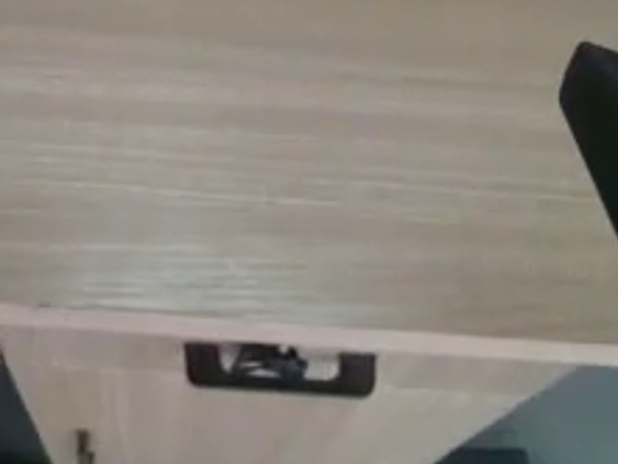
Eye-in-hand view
The camera is separated from the spot at pixel x=292, y=191 by 475 millimetres.
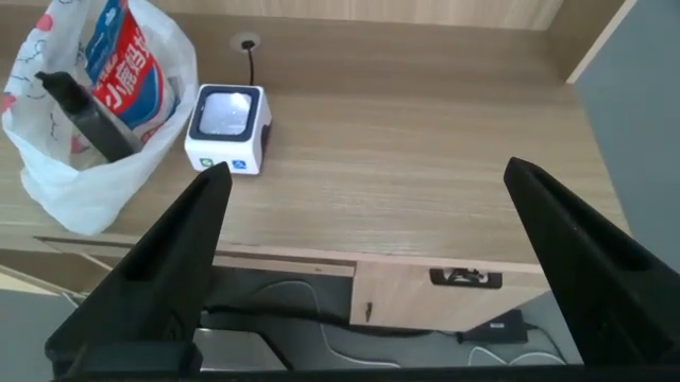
The camera is separated from the spot at pixel x=210, y=99 by 477 millimetres.
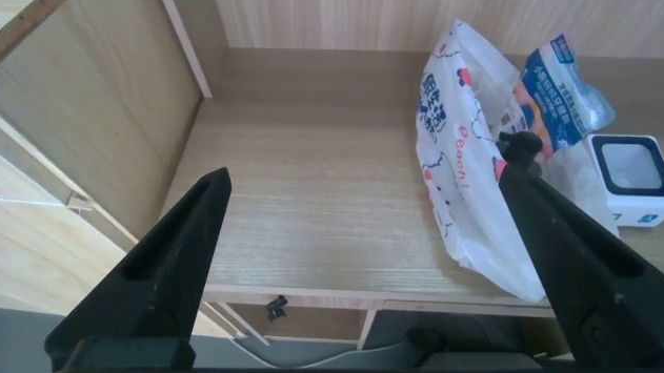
The camera is separated from the spot at pixel x=376, y=106 by 583 millimetres.
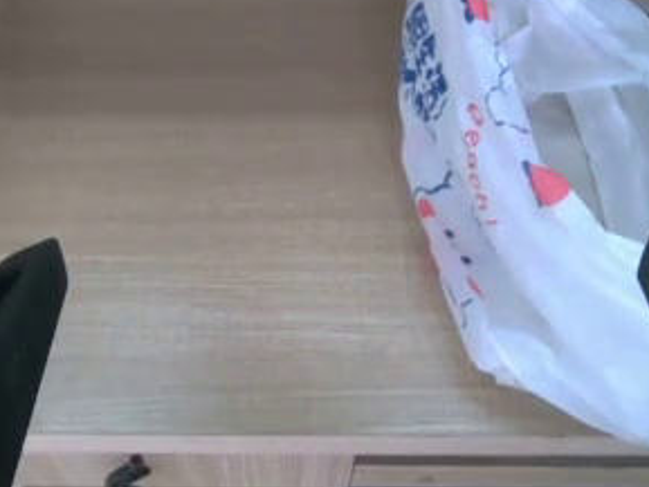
The camera is separated from the spot at pixel x=519, y=393 by 449 millimetres.
